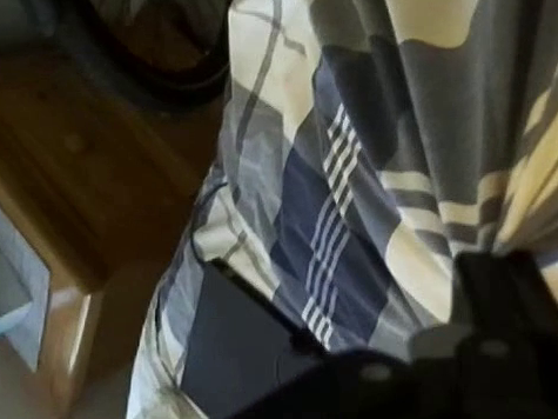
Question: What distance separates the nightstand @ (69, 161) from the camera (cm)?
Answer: Depth: 178.3 cm.

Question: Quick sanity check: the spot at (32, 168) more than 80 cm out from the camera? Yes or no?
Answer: yes

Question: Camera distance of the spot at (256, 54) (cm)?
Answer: About 78.9 cm.

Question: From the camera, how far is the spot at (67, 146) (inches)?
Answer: The camera is 71.1 in from the spot at (67, 146).

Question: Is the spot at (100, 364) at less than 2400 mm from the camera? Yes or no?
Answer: yes

